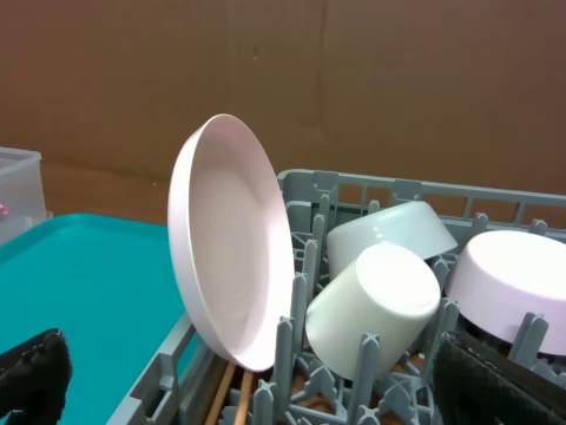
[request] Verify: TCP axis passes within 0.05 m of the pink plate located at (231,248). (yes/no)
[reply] No.
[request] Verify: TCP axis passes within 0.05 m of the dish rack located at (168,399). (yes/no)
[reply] No.
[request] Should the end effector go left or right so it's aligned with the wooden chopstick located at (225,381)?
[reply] Left.
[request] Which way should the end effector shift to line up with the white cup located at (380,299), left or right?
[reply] Right.
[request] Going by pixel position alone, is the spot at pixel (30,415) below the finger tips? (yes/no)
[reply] Yes.
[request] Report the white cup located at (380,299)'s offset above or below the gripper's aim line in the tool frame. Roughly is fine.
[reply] Down 0.07 m.
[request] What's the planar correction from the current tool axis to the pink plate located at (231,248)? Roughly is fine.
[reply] Left 0.02 m and down 0.08 m.
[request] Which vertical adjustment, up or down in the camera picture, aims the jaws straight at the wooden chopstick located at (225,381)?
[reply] Down.
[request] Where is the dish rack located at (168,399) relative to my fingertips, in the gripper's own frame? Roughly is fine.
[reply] Left 0.04 m, down 0.11 m and forward 0.07 m.
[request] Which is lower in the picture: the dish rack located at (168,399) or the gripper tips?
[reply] The dish rack located at (168,399).
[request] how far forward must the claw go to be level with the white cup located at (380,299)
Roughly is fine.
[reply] 0.12 m.
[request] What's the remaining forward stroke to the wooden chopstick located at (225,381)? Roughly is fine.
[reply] 0.12 m.
